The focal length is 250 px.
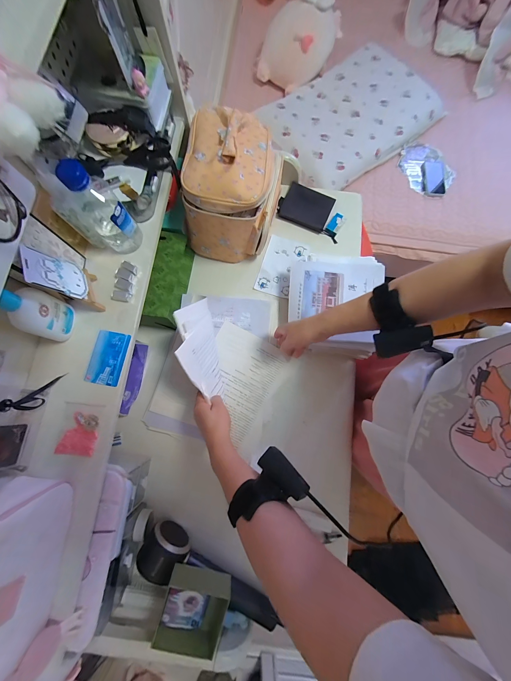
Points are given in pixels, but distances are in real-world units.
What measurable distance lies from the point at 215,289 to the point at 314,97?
0.907 metres

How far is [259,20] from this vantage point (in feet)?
3.318

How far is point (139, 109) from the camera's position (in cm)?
39.8

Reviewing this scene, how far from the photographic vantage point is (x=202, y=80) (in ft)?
3.207

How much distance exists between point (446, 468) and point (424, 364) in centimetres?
19.3

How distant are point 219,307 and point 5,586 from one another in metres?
0.489

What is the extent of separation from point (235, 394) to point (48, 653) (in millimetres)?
408

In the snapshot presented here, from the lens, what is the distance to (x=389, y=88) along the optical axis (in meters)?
0.911

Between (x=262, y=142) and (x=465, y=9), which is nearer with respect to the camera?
(x=262, y=142)

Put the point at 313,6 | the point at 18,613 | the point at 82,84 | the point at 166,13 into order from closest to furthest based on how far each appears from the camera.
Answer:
the point at 18,613, the point at 82,84, the point at 166,13, the point at 313,6

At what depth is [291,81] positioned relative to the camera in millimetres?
966

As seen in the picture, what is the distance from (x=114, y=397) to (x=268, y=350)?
0.300 m

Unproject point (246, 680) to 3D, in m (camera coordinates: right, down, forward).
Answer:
(-0.030, 1.178, 0.860)

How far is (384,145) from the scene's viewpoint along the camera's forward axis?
0.904 metres

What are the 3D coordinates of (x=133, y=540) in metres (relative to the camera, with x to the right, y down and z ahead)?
(-0.214, 0.351, 0.437)

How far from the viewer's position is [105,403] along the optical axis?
384 mm

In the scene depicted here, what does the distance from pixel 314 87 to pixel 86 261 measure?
1.090m

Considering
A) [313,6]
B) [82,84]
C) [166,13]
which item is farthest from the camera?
[313,6]

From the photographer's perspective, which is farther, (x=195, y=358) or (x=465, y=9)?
(x=465, y=9)

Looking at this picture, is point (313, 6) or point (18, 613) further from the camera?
point (313, 6)

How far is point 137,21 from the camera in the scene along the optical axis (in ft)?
1.193

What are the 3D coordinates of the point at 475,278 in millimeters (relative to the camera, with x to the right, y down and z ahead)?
(253, -72, 286)

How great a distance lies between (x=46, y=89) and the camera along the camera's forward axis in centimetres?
16.9
